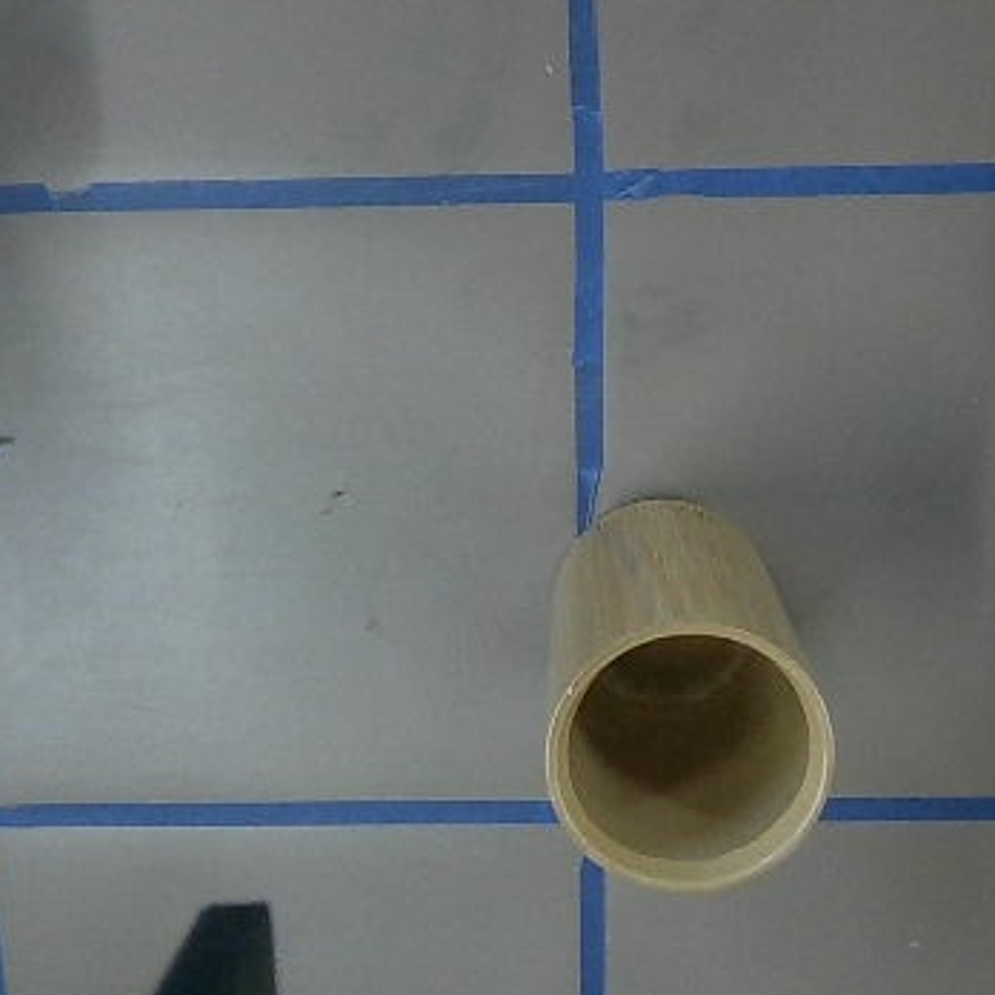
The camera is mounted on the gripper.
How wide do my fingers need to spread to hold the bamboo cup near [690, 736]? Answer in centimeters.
7.6 cm
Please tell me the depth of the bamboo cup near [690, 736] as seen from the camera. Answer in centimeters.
45.8 cm
